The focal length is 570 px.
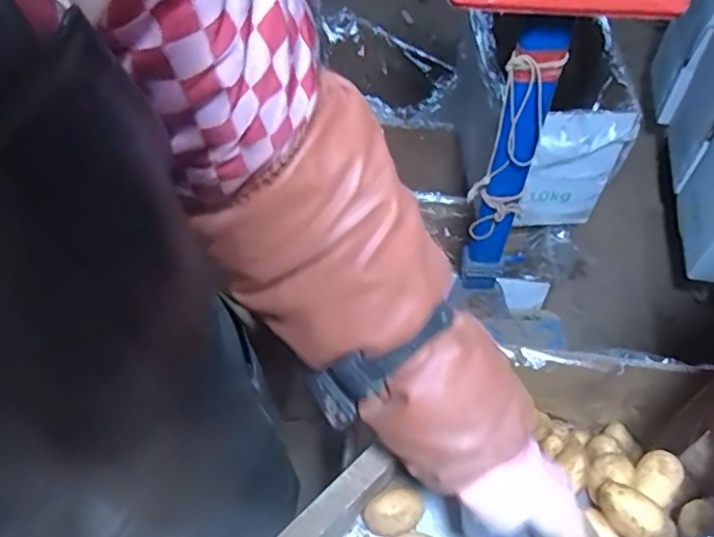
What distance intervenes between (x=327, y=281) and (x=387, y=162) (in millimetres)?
78

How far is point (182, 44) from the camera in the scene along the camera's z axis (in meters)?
0.213

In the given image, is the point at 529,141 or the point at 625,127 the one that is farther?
the point at 625,127

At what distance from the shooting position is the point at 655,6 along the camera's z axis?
1.950ft

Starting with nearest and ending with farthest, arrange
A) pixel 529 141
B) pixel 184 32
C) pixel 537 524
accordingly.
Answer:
pixel 184 32, pixel 537 524, pixel 529 141

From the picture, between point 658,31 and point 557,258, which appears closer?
point 557,258

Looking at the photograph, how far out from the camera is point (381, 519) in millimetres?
455

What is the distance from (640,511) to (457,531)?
15.2cm

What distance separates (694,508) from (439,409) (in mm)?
268

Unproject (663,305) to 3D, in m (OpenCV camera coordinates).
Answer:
(0.832, 0.102, 1.519)

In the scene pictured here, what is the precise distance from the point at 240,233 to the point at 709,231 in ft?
3.997

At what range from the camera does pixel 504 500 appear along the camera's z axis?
37.7 cm

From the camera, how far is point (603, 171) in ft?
3.776

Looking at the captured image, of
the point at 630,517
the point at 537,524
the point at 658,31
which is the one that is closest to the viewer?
the point at 537,524

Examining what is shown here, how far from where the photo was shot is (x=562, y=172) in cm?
112.2

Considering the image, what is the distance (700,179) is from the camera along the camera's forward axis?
52.98 inches

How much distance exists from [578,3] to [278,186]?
0.448 metres

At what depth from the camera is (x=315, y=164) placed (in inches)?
12.28

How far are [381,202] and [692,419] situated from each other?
0.565 metres

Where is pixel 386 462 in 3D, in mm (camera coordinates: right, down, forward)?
(26, 166, 477)

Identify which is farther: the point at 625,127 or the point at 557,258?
the point at 557,258

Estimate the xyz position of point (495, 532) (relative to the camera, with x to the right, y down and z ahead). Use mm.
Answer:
(95, 181, 373)

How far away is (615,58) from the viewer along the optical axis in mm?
1100
